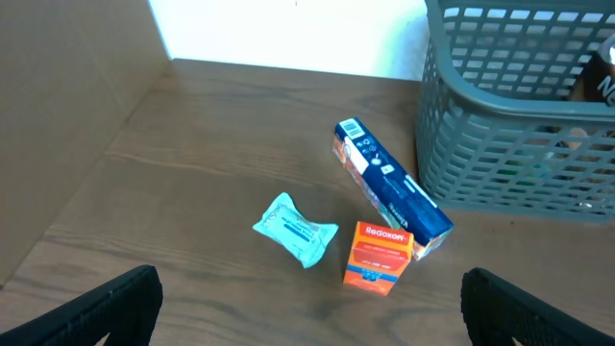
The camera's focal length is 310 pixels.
Please report the distance between the lens and the spot at pixel (367,324).
Options: 28.4 in | 17.6 in
Answer: 17.6 in
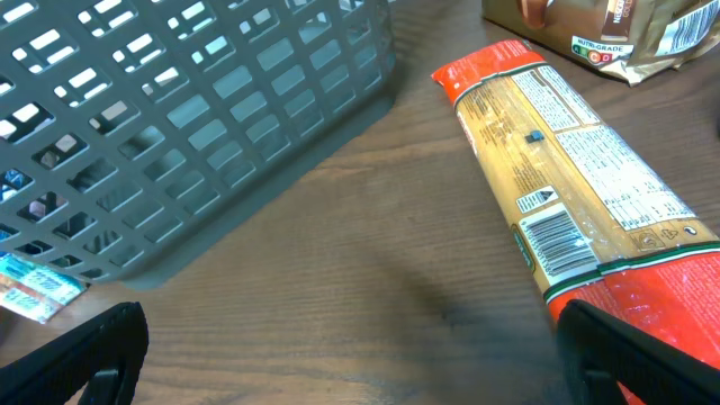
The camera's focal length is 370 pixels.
Please report the distance between the lens and the spot at pixel (43,87).
Options: 4.7 in | 12.6 in | 2.9 in | 7.7 in
Answer: 7.7 in
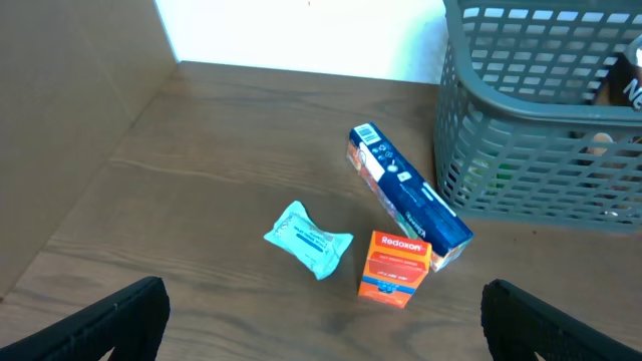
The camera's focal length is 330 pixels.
Please report the distance between the lens and the spot at pixel (91,346).
Options: 2.6 in | 9.4 in | 4.0 in | 6.1 in
Answer: 2.6 in
